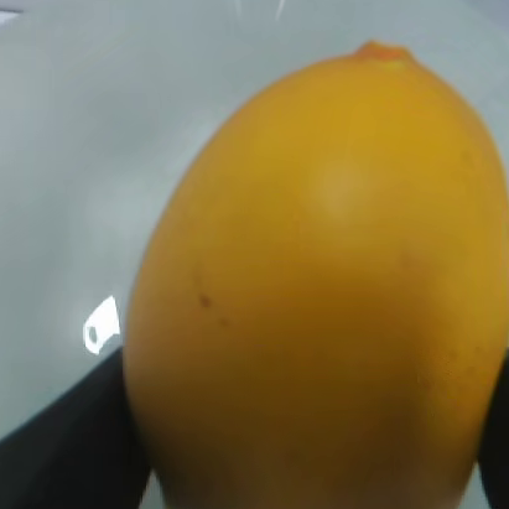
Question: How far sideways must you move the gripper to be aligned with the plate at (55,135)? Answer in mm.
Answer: 74 mm left

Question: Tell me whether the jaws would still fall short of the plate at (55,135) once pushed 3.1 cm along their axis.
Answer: yes

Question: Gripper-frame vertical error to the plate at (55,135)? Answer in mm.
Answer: 37 mm up

